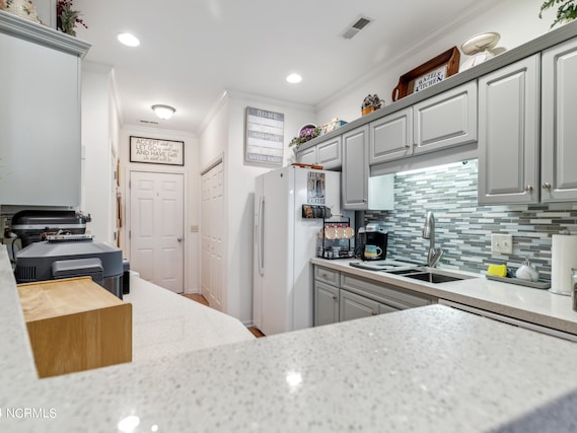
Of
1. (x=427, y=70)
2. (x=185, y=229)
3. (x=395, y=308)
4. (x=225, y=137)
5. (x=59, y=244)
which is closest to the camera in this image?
(x=59, y=244)

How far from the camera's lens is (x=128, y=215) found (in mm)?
4657

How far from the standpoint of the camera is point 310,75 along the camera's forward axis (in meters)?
3.05

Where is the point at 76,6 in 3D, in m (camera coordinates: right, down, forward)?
(-1.46, -1.45, 2.10)

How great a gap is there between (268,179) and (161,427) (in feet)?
9.57

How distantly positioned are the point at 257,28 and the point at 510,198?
207cm

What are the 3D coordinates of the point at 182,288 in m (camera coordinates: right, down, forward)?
(-1.76, 1.19, 5.01)

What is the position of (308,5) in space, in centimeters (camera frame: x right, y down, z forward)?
(14, -143, 205)

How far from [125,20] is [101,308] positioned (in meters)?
2.51

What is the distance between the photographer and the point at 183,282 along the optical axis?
501 centimetres

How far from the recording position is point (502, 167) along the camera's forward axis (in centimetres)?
164

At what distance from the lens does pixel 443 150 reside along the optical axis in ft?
6.55

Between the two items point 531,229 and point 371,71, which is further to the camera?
point 371,71

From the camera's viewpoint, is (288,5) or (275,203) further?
(275,203)

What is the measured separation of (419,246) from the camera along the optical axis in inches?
98.4

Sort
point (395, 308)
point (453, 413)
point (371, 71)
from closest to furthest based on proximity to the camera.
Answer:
point (453, 413) → point (395, 308) → point (371, 71)

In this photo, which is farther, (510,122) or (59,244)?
(510,122)

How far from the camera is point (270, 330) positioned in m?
3.04

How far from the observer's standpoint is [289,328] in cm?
274

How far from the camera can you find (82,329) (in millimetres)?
505

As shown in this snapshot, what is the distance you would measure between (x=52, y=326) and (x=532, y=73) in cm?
209

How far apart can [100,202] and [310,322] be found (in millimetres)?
2248

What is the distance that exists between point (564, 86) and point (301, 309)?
234 centimetres
